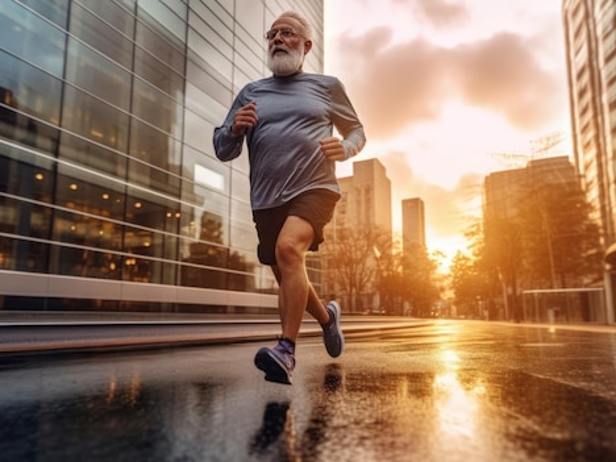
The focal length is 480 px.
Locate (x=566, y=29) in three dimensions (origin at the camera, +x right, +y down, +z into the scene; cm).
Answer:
(3637, -2846, 7082)

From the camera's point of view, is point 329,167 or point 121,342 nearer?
point 329,167

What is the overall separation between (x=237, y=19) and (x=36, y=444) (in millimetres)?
27338

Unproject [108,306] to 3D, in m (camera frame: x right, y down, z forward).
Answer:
(-6.51, 2.45, 15.32)

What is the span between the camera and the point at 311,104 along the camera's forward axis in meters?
2.97

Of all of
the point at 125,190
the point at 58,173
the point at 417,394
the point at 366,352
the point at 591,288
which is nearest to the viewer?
the point at 417,394

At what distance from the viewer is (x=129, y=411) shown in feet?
5.62

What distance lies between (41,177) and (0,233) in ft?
7.45

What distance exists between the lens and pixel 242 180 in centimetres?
2571

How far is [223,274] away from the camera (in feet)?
75.2

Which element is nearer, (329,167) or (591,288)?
(329,167)

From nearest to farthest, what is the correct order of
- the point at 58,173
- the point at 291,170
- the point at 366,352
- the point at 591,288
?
the point at 291,170 < the point at 366,352 < the point at 58,173 < the point at 591,288

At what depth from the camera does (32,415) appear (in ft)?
5.22

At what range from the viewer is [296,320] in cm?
261

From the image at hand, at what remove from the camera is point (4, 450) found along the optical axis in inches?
46.1

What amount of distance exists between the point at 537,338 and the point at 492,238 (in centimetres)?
3290

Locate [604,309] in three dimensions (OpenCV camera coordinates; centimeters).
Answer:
(1702, 455, 2902)

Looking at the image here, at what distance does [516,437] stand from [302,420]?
635mm

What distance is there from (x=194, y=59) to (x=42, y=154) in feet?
34.1

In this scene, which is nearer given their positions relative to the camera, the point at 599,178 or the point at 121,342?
the point at 121,342

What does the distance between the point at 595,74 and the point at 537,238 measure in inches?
1284

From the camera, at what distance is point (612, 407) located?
1.84 meters

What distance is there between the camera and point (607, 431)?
1.46 m
